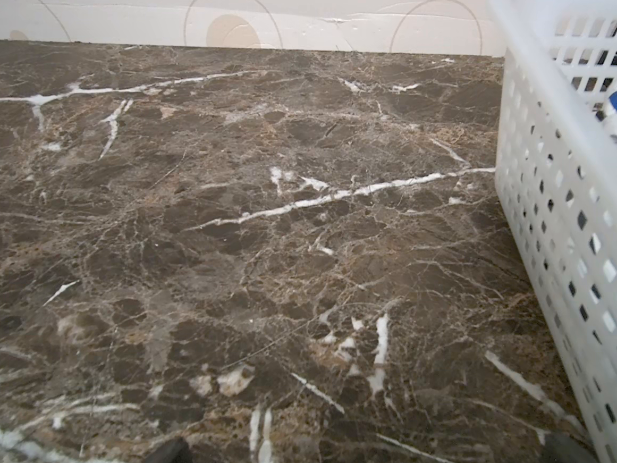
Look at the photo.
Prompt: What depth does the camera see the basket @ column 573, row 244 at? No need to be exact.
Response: about 13 cm

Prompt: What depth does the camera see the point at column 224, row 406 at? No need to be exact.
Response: about 17 cm

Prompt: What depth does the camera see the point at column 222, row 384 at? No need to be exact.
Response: about 17 cm

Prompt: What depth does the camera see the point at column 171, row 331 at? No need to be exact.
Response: about 19 cm

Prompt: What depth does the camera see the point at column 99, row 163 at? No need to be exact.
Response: about 28 cm

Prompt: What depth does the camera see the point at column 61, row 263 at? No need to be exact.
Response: about 23 cm

